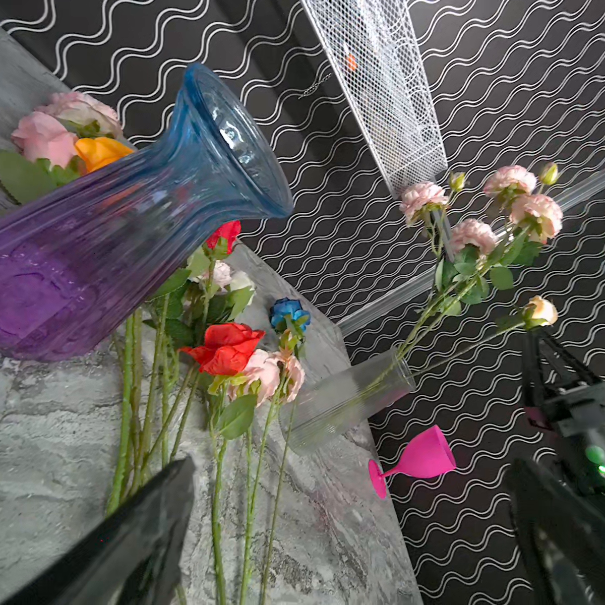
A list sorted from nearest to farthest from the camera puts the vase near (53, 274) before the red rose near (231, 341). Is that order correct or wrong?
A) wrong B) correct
B
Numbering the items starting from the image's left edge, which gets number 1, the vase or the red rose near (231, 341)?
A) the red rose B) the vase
B
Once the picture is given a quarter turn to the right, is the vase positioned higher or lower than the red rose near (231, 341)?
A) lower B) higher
B
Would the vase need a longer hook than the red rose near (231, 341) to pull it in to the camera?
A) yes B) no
B
